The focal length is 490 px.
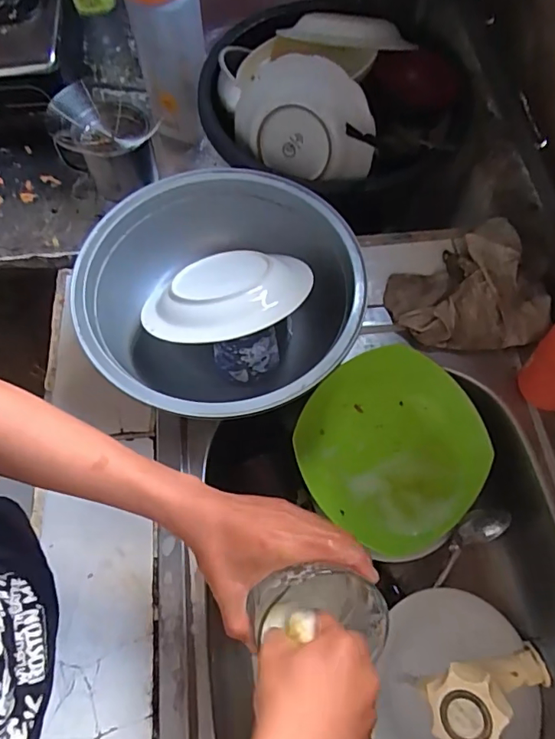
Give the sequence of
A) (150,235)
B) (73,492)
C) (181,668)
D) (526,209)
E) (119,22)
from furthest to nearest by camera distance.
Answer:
(119,22)
(526,209)
(150,235)
(181,668)
(73,492)

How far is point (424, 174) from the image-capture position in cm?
74.0

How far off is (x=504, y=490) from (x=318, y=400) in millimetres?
252

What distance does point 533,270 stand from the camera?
0.619 meters

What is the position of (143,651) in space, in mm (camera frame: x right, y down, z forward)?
(-126, 264, 463)

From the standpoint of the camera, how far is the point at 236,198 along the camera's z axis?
612 millimetres

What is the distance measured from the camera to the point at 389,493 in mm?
581

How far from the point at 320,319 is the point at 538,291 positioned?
270 millimetres

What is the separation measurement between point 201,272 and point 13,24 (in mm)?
697

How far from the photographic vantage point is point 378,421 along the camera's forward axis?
1.984 ft

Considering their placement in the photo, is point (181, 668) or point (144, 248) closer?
point (181, 668)

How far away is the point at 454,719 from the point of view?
0.310 meters

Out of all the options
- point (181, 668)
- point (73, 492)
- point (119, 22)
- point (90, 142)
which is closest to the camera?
point (73, 492)

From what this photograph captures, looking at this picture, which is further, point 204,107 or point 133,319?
point 204,107

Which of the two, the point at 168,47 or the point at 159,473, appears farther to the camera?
the point at 168,47

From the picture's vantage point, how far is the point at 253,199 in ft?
1.999

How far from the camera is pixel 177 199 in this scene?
59.6 centimetres

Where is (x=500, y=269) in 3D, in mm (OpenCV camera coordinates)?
(272, -121, 603)

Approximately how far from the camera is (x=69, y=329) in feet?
2.015

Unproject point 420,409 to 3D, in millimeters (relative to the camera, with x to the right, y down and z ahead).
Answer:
(173, 48, 599)

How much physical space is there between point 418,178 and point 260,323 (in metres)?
0.409

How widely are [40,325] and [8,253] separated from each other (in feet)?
1.587

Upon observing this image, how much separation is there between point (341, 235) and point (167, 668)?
478 mm
